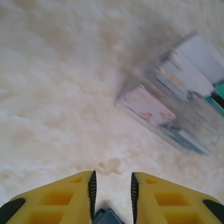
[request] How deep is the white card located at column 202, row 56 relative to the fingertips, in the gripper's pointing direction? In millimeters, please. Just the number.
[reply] 189
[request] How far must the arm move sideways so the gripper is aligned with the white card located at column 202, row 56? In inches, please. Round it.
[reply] right by 5
